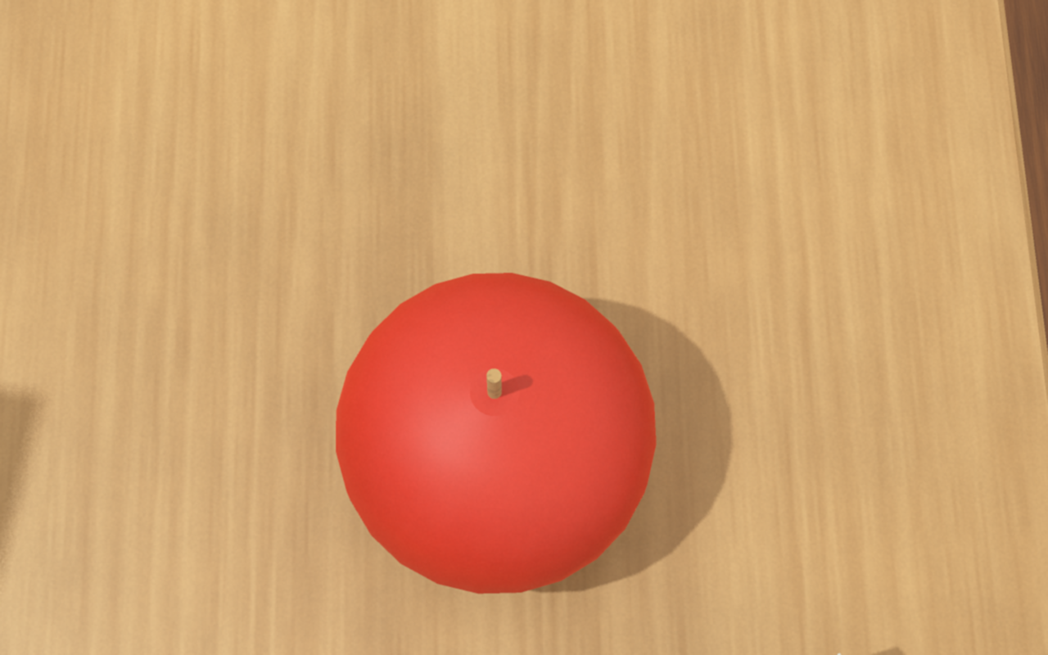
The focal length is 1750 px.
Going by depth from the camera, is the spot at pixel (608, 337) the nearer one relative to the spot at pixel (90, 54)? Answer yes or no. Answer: yes
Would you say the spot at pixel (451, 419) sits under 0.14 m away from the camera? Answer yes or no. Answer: no
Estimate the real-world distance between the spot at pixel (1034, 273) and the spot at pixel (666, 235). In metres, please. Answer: approximately 0.079 m
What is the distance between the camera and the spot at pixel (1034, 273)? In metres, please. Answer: approximately 0.376 m
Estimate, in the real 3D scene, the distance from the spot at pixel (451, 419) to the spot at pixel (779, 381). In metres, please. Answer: approximately 0.090 m
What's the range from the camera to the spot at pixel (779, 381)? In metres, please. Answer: approximately 0.367 m
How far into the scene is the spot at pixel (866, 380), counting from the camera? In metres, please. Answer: approximately 0.367 m
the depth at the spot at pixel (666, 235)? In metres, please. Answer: approximately 0.377 m
